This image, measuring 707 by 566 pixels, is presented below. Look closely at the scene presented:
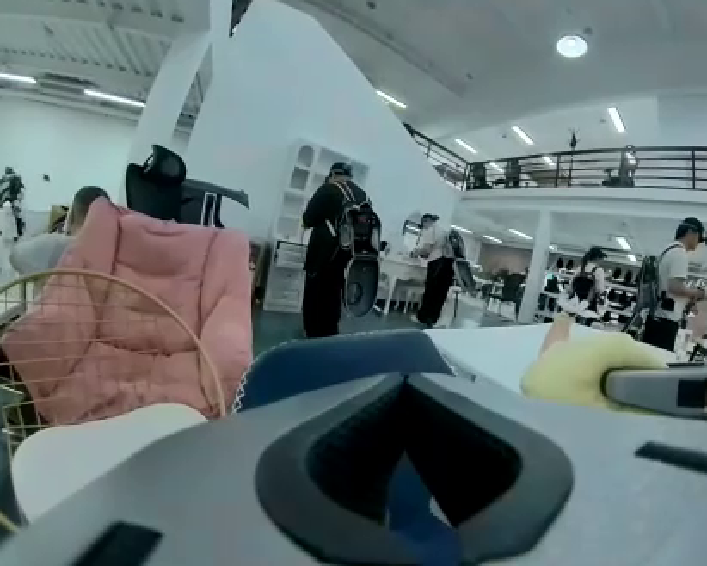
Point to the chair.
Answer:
(344, 362)

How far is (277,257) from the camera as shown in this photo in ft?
7.86

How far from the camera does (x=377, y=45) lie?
16.786ft

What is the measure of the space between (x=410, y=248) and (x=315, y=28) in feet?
11.55

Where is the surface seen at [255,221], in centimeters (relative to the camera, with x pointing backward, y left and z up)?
(-281.8, 111.0, 66.8)

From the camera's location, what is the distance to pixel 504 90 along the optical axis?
4982mm

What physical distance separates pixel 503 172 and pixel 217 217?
257.21 inches

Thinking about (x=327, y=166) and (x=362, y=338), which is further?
(x=327, y=166)

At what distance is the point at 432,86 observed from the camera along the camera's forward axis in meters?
6.14

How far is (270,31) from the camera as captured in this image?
226.7 cm

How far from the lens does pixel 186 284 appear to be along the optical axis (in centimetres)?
92.5

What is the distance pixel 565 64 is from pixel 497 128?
3252 millimetres

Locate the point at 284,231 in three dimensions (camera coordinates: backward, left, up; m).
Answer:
(-2.926, 0.795, 0.576)

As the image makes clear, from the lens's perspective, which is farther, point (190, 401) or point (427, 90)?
point (427, 90)

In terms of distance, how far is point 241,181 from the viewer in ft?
8.74

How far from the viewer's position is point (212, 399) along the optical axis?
61.5 centimetres

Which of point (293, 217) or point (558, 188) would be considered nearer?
point (293, 217)

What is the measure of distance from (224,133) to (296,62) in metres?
1.26
